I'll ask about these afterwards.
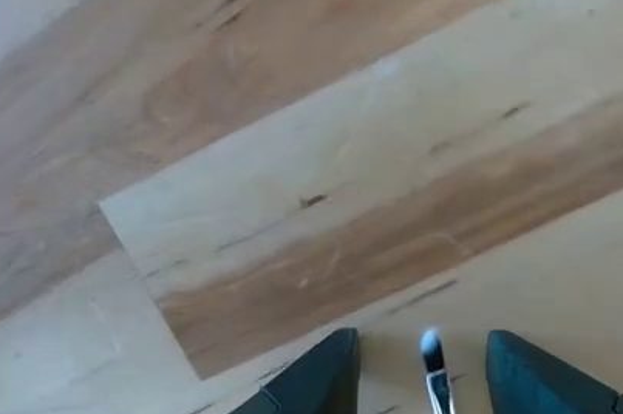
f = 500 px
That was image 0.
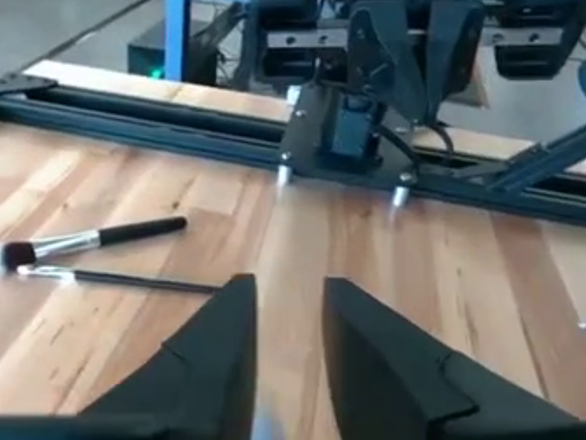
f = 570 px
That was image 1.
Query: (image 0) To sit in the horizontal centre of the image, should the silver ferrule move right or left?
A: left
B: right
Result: A
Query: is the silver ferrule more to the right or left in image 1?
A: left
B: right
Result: A
